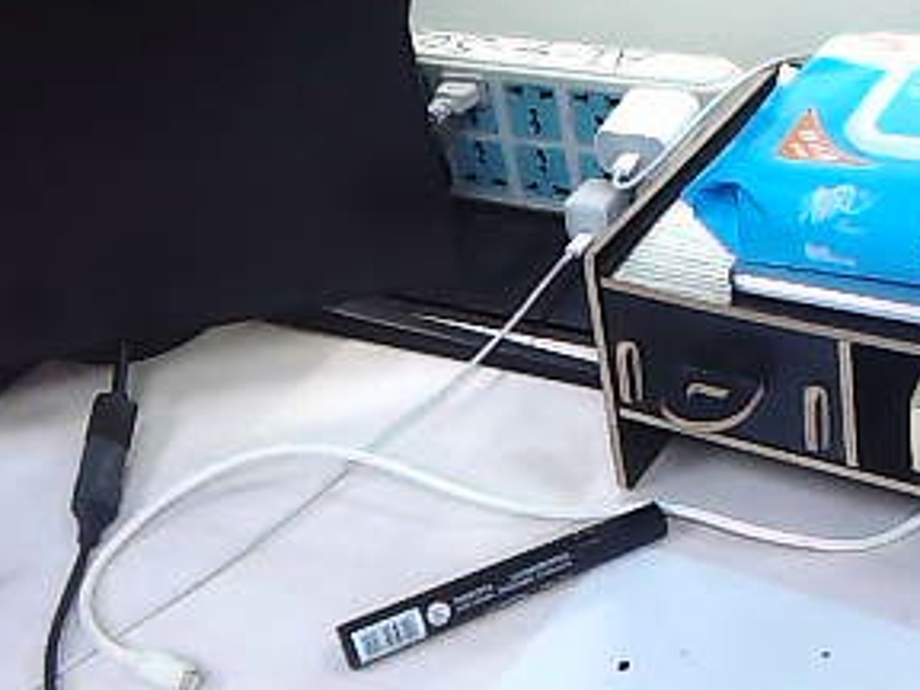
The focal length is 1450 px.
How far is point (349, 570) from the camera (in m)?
0.610
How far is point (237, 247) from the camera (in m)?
0.671
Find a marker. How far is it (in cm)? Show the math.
Position in the image: (429, 614)
Edges: (342, 649), (664, 518)
Size in pixels = √((664 - 342)² + (649 - 518)²) = 348 px
Actual size ≈ 13.9 cm
Depth = focal length · actual size / size in pixels = 1450 · 13.9 / 348 = 57.9 cm
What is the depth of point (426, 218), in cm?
67.7
